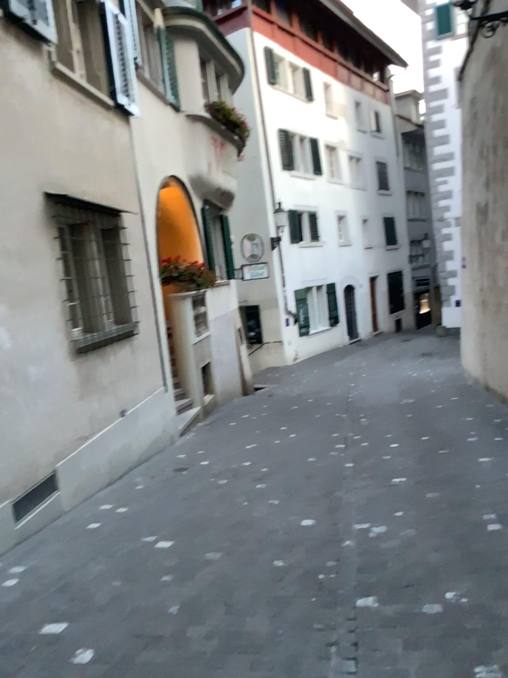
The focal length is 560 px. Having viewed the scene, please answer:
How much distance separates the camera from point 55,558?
147 inches

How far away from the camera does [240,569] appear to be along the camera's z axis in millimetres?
3387

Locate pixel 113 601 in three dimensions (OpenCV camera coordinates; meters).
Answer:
(-0.76, 1.47, 3.06)

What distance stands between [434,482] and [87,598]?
296cm

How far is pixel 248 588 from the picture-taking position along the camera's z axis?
3.13m

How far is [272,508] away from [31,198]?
325 cm

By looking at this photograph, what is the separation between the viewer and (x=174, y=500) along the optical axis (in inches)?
193

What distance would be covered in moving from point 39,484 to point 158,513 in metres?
1.01

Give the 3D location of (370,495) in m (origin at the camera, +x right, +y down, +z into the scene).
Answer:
(0.98, 1.36, 4.66)

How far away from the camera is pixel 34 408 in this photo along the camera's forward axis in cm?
454

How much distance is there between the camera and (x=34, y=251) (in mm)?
4723

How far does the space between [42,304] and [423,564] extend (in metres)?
3.56

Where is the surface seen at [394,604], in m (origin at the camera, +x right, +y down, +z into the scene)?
(0.71, 1.37, 2.82)

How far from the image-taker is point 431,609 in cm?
272

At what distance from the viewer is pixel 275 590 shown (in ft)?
10.1

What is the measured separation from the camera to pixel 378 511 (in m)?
4.25
